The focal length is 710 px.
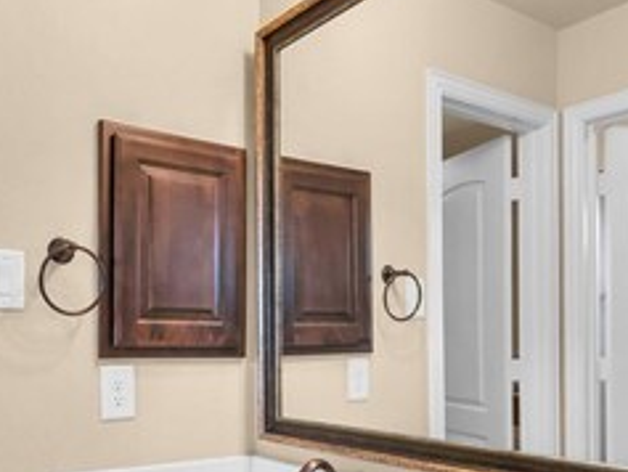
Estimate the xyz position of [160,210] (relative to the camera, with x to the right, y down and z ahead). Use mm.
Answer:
(-378, -50, 1748)

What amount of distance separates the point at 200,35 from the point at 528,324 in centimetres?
115

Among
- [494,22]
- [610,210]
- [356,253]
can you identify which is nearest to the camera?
[610,210]

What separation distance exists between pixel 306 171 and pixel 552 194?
68cm

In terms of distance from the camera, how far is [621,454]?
1065 millimetres

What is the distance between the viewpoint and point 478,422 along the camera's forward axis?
50.6 inches

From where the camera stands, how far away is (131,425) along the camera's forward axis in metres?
1.63

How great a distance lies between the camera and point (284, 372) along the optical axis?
1.74m

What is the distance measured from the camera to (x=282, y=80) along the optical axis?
187 centimetres

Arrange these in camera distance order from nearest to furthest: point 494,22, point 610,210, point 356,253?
point 610,210 → point 494,22 → point 356,253

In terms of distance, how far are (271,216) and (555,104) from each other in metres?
0.77

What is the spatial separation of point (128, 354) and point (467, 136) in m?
0.90

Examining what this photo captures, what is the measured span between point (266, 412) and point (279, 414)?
46 mm

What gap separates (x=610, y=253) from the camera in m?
1.14

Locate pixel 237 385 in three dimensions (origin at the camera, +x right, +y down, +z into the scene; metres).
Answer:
(-0.21, 0.40, 1.83)

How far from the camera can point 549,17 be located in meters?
1.29

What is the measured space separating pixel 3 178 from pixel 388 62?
2.82 ft

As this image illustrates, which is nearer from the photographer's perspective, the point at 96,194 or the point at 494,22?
the point at 494,22

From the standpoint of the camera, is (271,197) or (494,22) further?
(271,197)

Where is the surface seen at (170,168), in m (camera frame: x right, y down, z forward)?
(-0.36, -0.15, 1.78)

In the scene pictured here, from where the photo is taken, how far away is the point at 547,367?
1195mm

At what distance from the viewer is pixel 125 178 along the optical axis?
1698 mm
